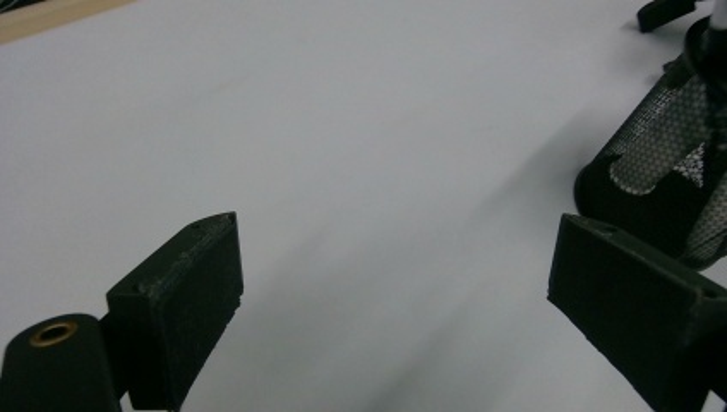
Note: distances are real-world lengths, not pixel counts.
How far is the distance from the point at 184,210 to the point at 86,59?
0.176 meters

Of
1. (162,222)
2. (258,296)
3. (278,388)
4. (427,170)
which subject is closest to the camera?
(278,388)

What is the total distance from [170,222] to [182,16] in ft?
0.705

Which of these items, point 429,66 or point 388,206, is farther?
point 429,66

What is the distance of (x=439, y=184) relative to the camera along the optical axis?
23.1 centimetres

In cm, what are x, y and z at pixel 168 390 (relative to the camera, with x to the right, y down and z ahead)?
(-3.4, 3.3, 6.5)

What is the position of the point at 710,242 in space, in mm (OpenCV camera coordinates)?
(174, 18, 185)

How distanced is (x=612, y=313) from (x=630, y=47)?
34.8cm

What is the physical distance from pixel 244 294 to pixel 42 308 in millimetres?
96

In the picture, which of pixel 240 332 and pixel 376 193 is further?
pixel 376 193

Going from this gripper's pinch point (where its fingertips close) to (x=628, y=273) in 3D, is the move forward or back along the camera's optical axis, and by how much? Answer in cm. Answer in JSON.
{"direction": "back", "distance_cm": 3.8}

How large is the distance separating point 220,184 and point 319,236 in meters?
0.070

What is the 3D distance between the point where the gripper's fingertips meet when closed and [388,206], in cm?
10.6

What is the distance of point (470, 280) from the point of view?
196mm

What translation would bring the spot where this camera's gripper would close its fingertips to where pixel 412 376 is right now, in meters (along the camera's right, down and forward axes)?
(0.013, 0.070, 0.055)

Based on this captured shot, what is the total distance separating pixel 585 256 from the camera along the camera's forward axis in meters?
0.085

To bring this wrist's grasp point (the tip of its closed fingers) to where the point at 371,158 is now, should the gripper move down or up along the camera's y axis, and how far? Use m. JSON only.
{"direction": "up", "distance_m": 0.038}

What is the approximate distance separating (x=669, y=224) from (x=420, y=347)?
158 millimetres

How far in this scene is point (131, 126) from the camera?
24.7cm

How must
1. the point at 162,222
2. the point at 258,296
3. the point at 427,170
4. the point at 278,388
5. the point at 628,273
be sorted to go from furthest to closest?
the point at 427,170, the point at 162,222, the point at 258,296, the point at 278,388, the point at 628,273

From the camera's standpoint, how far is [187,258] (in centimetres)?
7.2

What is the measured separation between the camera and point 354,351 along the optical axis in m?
0.173

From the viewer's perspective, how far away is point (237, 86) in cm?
27.3

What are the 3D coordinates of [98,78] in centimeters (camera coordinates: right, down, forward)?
(-19.6, -9.5, 27.3)

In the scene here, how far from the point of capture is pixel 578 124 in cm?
26.8

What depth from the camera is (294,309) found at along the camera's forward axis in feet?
0.600
